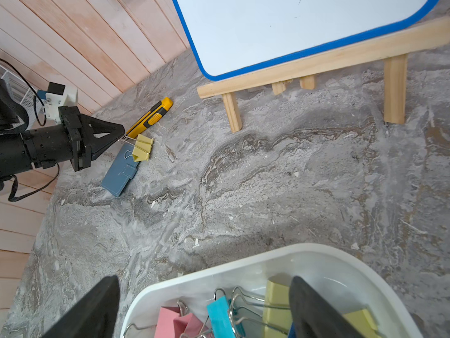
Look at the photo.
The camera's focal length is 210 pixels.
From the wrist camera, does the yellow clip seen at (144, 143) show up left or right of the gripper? Going by the photo, left.
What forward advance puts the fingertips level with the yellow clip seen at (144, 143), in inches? 13.9 in more.
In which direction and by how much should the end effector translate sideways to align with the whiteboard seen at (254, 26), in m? Around 0.050 m to the right.
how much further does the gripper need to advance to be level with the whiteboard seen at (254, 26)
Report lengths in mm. 190 mm from the fingertips.
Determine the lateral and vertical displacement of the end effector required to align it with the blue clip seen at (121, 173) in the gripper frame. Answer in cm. It's 18.1 cm to the left and 12.4 cm down in the gripper's frame.
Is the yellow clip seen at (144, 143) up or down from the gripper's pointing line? Move the gripper down.
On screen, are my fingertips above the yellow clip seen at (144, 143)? No.
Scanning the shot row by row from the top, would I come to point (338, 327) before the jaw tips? No.
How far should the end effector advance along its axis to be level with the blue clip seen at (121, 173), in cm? That'd be 33.4 cm.
